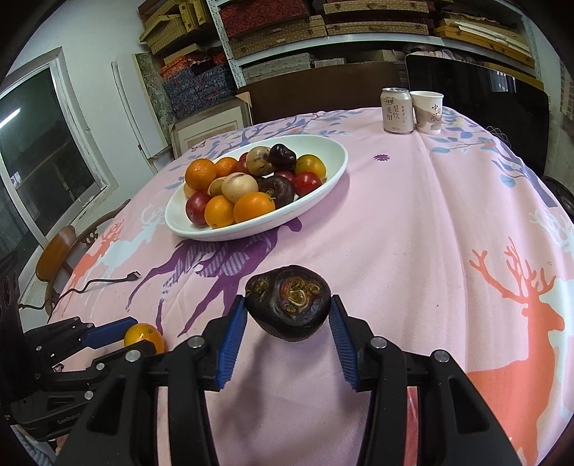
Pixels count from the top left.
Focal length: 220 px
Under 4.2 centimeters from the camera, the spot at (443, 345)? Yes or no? No.
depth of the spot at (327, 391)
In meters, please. 0.111 meters.
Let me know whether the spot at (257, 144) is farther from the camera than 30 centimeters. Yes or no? Yes.
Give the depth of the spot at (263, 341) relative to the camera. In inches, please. 5.8 inches.
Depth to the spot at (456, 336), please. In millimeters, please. 102 millimeters.
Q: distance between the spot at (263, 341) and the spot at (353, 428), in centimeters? 8.8 centimeters.
